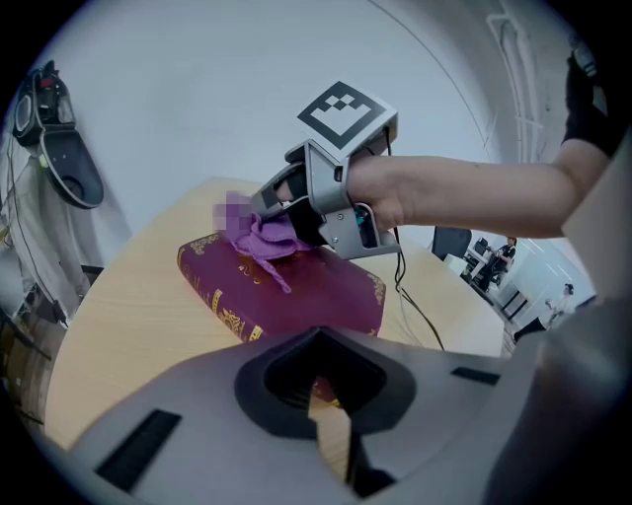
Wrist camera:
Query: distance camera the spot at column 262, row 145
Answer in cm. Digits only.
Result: 63.4
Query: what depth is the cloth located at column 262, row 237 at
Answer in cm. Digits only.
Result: 14.4
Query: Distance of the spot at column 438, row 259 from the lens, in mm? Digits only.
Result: 588
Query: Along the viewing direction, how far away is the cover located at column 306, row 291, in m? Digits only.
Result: 0.143
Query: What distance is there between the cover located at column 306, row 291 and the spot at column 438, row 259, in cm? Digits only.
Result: 74.0
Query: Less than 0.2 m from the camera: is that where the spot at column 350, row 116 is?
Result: Yep
